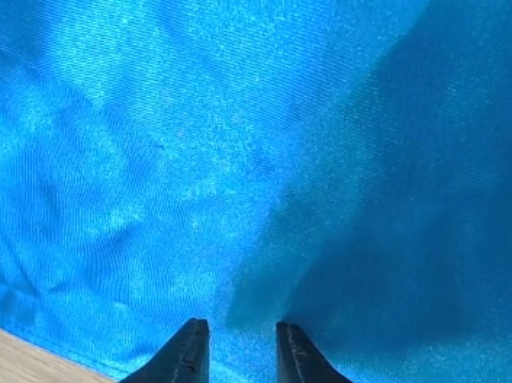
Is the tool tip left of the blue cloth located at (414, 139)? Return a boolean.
True
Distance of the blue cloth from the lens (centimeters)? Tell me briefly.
Roughly 11.0 cm.
